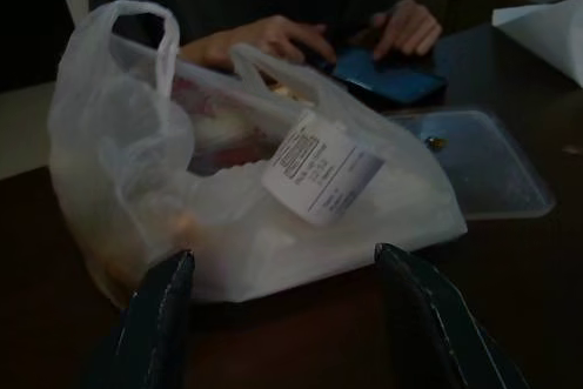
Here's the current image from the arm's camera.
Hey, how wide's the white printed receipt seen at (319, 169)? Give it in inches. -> about 2.2 inches
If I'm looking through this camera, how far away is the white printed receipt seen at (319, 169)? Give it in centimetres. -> about 27.3 centimetres
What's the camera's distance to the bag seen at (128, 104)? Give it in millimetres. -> about 309 millimetres
